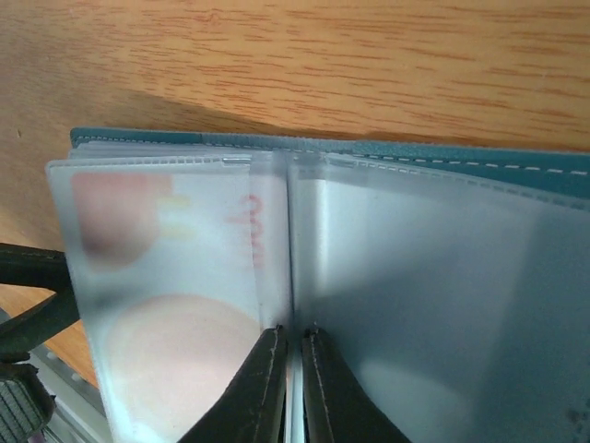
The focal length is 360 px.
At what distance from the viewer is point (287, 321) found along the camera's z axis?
9.0 cm

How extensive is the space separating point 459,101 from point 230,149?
0.05 m

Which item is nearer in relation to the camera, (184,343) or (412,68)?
(412,68)

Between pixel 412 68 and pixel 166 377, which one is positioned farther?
pixel 166 377

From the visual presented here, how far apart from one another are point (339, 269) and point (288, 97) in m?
0.04

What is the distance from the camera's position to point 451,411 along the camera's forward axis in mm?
80

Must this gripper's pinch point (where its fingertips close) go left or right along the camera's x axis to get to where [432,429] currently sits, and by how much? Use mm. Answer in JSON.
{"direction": "right", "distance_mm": 32}

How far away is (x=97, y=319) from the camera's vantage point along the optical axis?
11.0 cm

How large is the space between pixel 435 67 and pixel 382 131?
0.048 ft

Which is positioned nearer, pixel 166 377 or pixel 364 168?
pixel 364 168

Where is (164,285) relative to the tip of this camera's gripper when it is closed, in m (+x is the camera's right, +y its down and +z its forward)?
(-0.036, -0.016, 0.003)

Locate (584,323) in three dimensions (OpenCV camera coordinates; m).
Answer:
(0.050, 0.018, 0.061)

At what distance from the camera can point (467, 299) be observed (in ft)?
0.23

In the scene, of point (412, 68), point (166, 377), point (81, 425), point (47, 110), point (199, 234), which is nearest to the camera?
point (412, 68)

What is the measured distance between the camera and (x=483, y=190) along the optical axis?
6.4 centimetres

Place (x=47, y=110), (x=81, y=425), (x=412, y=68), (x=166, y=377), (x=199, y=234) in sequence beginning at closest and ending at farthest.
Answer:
1. (x=412, y=68)
2. (x=199, y=234)
3. (x=166, y=377)
4. (x=47, y=110)
5. (x=81, y=425)

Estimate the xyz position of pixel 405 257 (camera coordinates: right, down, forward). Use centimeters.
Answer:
(2.3, 0.8, 7.4)

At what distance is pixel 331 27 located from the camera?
0.238 ft

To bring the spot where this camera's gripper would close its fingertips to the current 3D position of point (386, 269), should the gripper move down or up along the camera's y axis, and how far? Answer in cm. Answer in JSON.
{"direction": "up", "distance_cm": 2.3}

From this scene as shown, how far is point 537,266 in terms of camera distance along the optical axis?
0.06m

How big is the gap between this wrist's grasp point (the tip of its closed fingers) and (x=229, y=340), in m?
0.02

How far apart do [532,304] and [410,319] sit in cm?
2.3

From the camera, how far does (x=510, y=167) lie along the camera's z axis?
6.2 centimetres

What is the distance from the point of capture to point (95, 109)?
122mm

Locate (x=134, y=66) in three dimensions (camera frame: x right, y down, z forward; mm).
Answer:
(-47, -45, 106)

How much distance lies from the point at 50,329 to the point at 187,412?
0.177 feet
